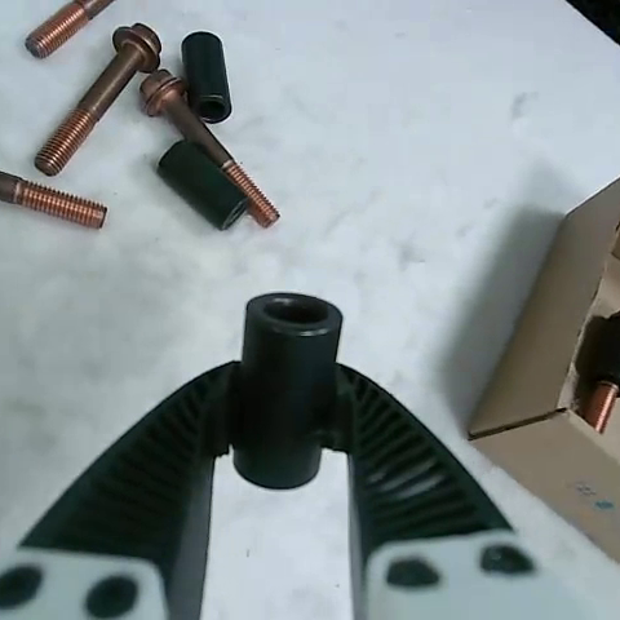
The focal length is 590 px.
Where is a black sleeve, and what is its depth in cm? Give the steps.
Pixel: (283, 428)
Opposite edges: (232, 389), (336, 393)
Apparent size = √((336 − 232)² + (393 − 389)²) = 104 px
True size ≈ 2.1 cm
Distance from the camera = focal length × true size / apparent size = 590 × 2.1 / 104 = 11.9 cm
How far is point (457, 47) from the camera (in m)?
0.334
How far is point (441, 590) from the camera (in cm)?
7.4
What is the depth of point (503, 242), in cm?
27.6
